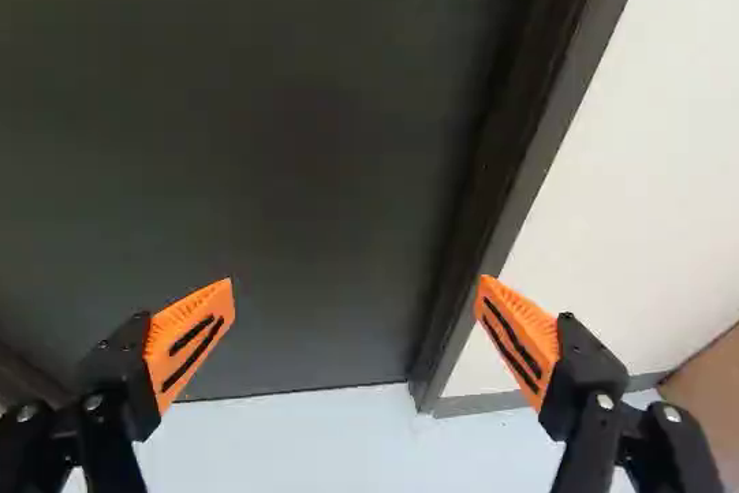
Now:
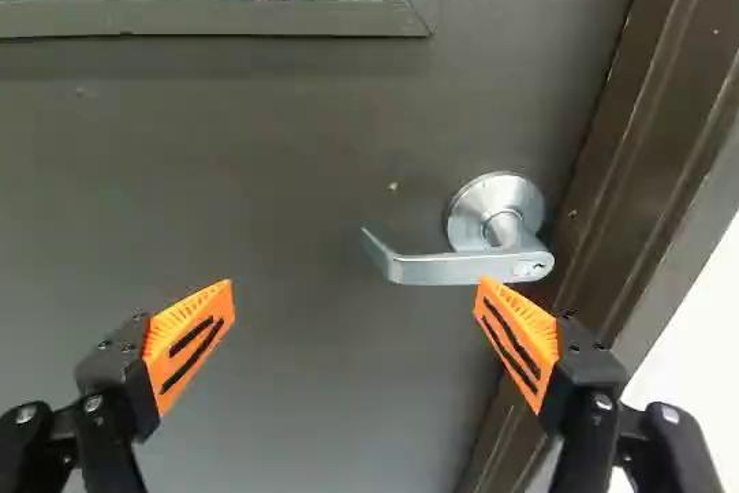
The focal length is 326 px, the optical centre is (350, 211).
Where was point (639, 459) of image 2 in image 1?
on the gripper
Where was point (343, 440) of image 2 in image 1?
[337, 218]
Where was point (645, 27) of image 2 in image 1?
out of view
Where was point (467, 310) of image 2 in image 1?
[448, 57]
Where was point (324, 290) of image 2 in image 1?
[313, 24]
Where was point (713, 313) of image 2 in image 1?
[672, 24]
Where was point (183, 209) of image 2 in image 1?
out of view
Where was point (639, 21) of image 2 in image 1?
out of view
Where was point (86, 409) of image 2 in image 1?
on the gripper
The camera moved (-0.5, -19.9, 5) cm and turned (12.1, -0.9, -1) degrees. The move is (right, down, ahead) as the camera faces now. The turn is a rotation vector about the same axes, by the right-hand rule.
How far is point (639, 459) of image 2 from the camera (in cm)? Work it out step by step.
Same point in image 1: it moves with the camera, so can't triangulate
Depth ≈ 10.2 cm
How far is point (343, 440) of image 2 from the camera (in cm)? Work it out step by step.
Same point in image 1: (337, 218)
Lens distortion: small
Without the rotation = (337, 218) rotated by (-12.1, 0.9, 1) degrees = (341, 288)
Parallax in y = 288 − 440 = -152 px
Pixels from centre = 288 − 211 = 77 px
Depth = (focal length × move down − pixels from centre × move ahead) ÷ parallax = (326 × (-19.9) − 77 × 5) ÷ (-152) = (-6487.4 − 385) ÷ (-152) = -6872.4 ÷ (-152) = 45.2 cm
